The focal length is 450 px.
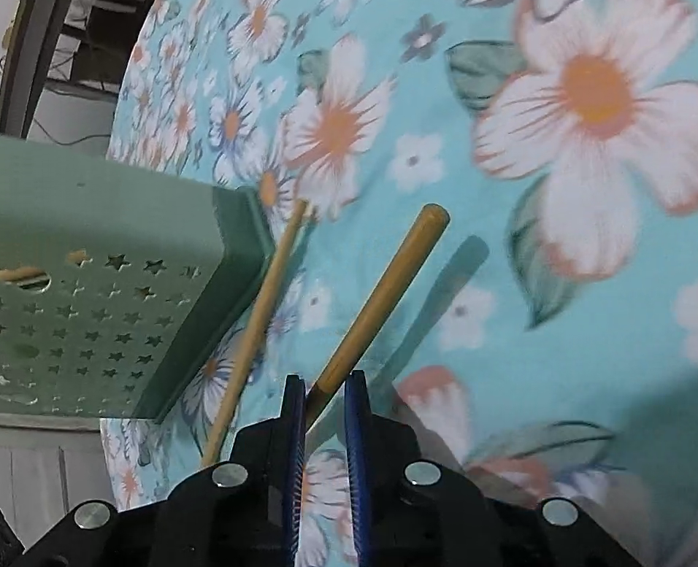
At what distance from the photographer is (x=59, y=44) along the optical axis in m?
1.26

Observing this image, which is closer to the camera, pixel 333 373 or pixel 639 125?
pixel 639 125

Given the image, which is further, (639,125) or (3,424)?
(3,424)

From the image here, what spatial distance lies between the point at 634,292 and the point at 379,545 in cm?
6.6

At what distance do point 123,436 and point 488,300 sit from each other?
0.35 m

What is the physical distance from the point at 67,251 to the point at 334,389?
0.11 m

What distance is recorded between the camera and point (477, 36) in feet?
0.36

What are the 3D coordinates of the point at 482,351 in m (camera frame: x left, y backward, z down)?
(-0.031, -0.101, 0.016)

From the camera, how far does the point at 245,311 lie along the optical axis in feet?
0.63

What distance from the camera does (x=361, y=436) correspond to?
0.307 ft

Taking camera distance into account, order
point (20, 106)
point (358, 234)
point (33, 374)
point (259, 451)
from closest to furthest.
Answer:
point (259, 451) → point (358, 234) → point (33, 374) → point (20, 106)

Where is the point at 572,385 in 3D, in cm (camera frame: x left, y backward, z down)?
(-4.6, -8.3, 2.1)

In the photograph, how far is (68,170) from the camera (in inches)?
5.93

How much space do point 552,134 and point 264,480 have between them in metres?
0.10

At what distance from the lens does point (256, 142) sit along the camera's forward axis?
7.95 inches

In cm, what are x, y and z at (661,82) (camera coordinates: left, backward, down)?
(-6.6, -7.0, -4.2)

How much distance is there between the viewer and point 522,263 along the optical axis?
96mm

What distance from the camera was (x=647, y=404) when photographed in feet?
0.23

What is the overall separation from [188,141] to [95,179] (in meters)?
0.14

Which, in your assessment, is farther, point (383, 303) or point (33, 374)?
point (33, 374)

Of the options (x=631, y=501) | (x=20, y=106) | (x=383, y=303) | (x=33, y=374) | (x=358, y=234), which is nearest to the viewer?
(x=631, y=501)

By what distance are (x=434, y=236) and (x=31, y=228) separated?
133mm

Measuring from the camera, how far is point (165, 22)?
1.222 ft
